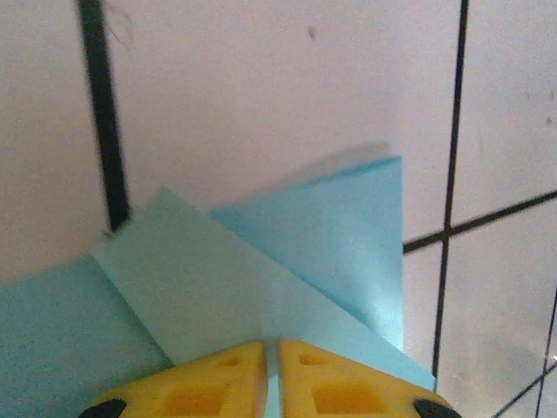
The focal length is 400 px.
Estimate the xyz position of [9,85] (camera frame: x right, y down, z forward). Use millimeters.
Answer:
(-39, -18, 55)

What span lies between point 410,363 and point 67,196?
10.5 cm

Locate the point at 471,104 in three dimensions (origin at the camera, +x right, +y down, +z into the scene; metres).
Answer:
(0.059, -0.032, 0.124)

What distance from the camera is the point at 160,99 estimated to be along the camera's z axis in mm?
68

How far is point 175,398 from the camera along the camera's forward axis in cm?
6.9

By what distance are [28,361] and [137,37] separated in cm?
5.6

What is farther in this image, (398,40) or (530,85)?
(530,85)

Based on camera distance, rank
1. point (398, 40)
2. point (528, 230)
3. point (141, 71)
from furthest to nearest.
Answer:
point (528, 230)
point (398, 40)
point (141, 71)

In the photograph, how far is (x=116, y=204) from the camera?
0.07m

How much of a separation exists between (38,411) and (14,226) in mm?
33

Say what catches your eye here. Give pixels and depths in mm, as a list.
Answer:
- layered paper (271, 261): 88 mm

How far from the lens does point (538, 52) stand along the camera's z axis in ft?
0.47

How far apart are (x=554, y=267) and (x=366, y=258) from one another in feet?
0.44

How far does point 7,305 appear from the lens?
0.196 feet

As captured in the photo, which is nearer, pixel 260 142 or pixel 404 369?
pixel 260 142

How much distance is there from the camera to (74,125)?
61mm

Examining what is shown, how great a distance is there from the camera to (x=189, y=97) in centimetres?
7.1

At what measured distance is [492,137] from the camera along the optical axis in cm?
13.5
